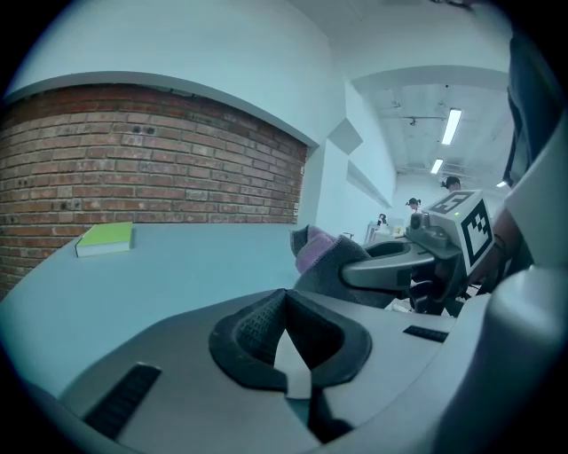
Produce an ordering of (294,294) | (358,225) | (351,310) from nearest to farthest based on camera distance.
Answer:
(351,310) → (294,294) → (358,225)

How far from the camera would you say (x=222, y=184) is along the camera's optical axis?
70.6 centimetres

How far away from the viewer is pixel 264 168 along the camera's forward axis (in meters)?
0.863

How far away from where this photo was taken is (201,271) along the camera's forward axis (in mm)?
263

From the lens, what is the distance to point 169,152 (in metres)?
0.489

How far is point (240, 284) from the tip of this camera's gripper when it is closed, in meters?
0.189

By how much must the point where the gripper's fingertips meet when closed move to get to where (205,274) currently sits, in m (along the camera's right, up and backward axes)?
(-0.180, -0.063, -0.149)

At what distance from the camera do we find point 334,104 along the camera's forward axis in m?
0.840

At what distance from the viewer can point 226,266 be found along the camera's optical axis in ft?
1.014

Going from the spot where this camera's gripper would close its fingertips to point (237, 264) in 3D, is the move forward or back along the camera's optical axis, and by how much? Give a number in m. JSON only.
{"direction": "forward", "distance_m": 0.218}

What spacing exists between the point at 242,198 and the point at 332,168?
2.500ft

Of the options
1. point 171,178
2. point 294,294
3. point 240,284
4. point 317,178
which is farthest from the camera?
point 317,178

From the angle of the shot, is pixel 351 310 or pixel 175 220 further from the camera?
pixel 175 220

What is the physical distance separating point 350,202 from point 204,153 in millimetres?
1856

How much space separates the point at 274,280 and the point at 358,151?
1.797 metres

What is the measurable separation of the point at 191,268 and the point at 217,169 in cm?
58.5

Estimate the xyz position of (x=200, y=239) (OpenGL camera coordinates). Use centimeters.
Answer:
(-30.7, -6.8, -44.4)

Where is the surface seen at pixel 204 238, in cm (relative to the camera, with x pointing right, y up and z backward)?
(-30.1, -6.4, -46.5)

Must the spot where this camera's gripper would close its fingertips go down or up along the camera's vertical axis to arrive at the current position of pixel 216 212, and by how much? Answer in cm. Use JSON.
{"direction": "up", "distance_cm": 10.5}

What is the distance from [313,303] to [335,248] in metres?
0.080

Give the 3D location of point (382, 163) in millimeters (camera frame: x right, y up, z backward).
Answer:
(2049, 1199, -2276)

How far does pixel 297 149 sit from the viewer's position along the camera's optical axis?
1.016 meters

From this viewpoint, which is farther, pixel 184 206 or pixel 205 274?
pixel 184 206

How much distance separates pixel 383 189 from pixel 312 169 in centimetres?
246.2

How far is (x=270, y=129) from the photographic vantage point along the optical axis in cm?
82.0

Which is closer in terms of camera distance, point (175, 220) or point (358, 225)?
point (175, 220)

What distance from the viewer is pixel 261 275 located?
298 mm
